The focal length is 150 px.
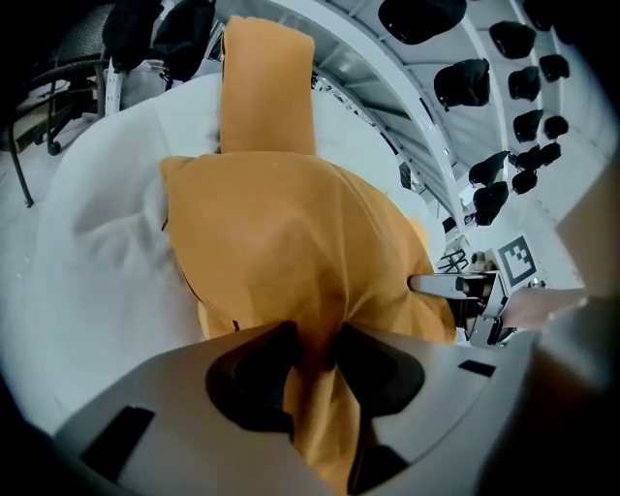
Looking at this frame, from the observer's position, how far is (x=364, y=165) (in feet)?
1.255

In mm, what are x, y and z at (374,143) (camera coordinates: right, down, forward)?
(193, -328, 376)

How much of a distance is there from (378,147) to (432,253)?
0.370 meters

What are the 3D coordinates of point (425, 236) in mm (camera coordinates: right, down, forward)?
(348, -39, 383)

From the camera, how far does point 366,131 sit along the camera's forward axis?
35.7cm

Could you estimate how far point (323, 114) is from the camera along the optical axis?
291 mm

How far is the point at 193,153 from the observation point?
0.161 metres

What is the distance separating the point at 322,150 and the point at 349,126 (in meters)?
0.126

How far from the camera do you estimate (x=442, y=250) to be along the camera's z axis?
37.1cm

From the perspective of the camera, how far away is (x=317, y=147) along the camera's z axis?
1.037 ft

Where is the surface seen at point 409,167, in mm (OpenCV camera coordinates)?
(824, -701, 1012)

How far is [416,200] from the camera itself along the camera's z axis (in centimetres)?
39.5

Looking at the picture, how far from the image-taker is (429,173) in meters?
0.791

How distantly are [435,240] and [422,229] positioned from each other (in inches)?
2.21

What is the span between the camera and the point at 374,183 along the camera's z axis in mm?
407
